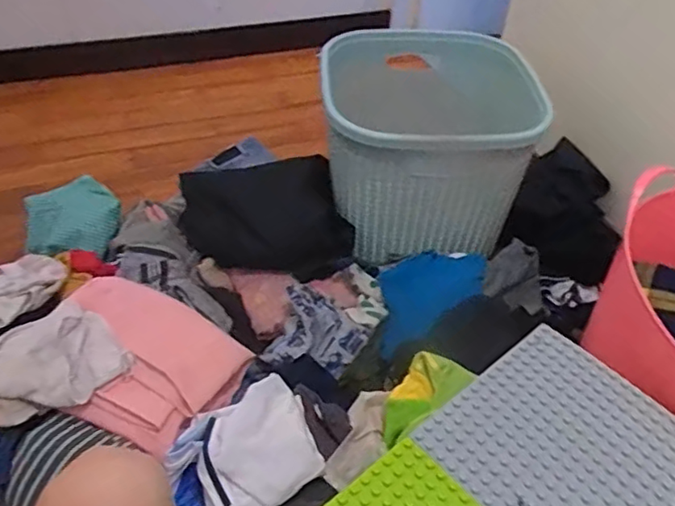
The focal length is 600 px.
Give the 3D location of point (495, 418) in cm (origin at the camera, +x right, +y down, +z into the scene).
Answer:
(18.0, 18.8, 68.7)

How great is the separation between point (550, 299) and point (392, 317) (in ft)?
1.225

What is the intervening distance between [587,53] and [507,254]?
1.485 ft

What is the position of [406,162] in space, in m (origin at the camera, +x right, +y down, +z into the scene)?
(0.119, -0.157, 1.048)

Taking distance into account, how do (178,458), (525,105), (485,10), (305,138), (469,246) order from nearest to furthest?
(178,458)
(469,246)
(525,105)
(305,138)
(485,10)

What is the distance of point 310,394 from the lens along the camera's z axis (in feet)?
3.091

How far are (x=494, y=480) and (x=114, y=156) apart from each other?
51.11 inches

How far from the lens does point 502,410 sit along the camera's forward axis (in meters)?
0.696

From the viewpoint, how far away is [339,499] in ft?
2.028

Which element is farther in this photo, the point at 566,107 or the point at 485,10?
the point at 485,10

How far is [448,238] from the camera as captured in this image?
3.778 feet

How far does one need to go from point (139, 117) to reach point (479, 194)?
101.7cm

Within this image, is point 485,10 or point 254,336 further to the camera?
point 485,10

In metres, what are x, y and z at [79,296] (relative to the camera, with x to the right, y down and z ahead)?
(-0.396, 0.067, 0.924)

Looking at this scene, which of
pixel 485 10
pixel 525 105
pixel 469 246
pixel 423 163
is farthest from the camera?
pixel 485 10

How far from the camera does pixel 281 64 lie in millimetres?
1879

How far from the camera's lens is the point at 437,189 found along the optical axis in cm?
108.2

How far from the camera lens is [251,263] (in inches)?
47.43

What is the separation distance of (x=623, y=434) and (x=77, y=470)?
564 mm

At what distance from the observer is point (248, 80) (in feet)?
6.020

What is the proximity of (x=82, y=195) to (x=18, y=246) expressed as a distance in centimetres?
16.4

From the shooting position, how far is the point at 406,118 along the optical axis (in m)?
1.458

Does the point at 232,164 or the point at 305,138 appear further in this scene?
the point at 305,138
